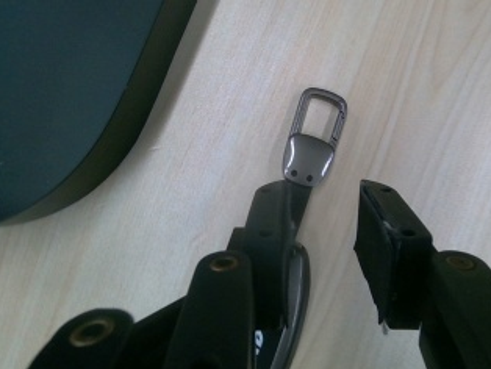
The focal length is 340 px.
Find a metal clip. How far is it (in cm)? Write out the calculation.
Location: (310, 152)
Endpoints: (299, 184), (328, 91)
Size in pixels = √((328 - 299)² + (184 - 91)²) = 97 px
Actual size ≈ 4.3 cm
Distance from the camera = focal length · actual size / size in pixels = 340 · 4.3 / 97 = 15.1 cm
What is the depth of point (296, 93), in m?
0.15
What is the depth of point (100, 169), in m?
0.14
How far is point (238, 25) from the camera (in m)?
0.15
